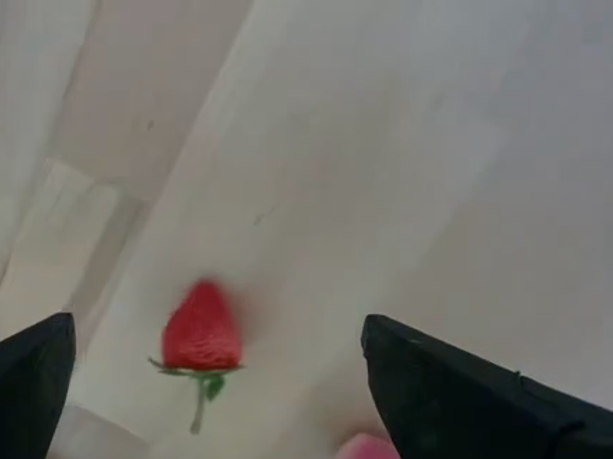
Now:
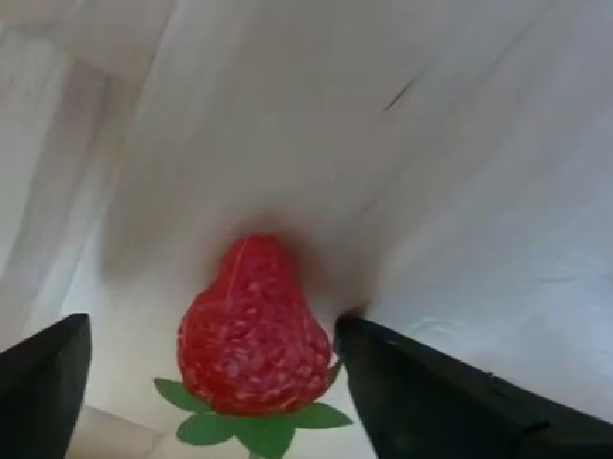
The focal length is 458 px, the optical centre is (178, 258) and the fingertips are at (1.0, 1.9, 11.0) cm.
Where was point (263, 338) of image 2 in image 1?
[205, 335]
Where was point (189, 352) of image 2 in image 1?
[166, 344]
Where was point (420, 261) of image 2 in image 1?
[288, 300]
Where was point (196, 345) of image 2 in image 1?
[169, 340]
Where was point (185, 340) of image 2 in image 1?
[164, 339]
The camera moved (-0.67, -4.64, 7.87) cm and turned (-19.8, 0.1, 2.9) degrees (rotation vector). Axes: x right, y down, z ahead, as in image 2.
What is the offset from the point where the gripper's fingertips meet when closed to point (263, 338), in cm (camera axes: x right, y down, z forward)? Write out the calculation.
Match in image 1: (205, 335)
Lens distortion: small
Corrected for the turn = (205, 335) rotated by (19.8, -0.1, -2.9) degrees = (204, 174)
Parallax in y = 174 - 338 = -164 px
Pixels from centre = 174 - 258 = -84 px
Depth = (focal length × move down - pixels from centre × move ahead) / parallax = (458 × (-4.64) - (-84) × 7.87) / (-164) = (-2125.12 - (-661.08)) / (-164) = -1464.04 / (-164) = 8.9 cm
Right of the camera = (x - centre x) × depth / focal length = (263 - 178) × 8.9 / 458 = 1.7 cm
Down from the camera = (y - centre y) × depth / focal length = (338 - 258) × 8.9 / 458 = 1.6 cm
From the fingertips = (right, down, depth) - fingertips = (1.7, 1.6, 8.9) - (1.0, 1.9, 11.0) = (0.7, -0.3, -2.1) cm
Between the fingers? yes
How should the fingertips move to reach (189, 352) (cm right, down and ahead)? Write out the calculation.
Match in image 1: (166, 344)
Lens distortion: small
Corrected for the turn = (166, 344) rotated by (19.8, -0.1, -2.9) degrees = (166, 185)
Parallax in y = 185 - 352 = -167 px
Pixels from centre = 185 - 258 = -73 px
Depth = (focal length × move down - pixels from centre × move ahead) / parallax = (458 × (-4.64) - (-73) × 7.87) / (-167) = (-2125.12 - (-574.51)) / (-167) = -1550.61 / (-167) = 9.3 cm
Right of the camera = (x - centre x) × depth / focal length = (189 - 178) × 9.3 / 458 = 0.2 cm
Down from the camera = (y - centre y) × depth / focal length = (352 - 258) × 9.3 / 458 = 1.9 cm
From the fingertips = (right, down, depth) - fingertips = (0.2, 1.9, 9.3) - (1.0, 1.9, 11.0) = (-0.8, 0.0, -1.7) cm
Between the fingers? yes
